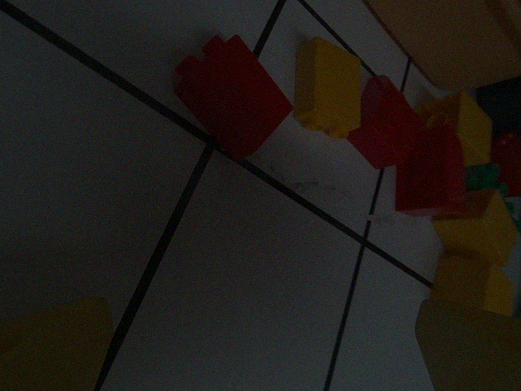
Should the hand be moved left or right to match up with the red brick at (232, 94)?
left
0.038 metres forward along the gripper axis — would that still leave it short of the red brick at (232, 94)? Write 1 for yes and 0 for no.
1
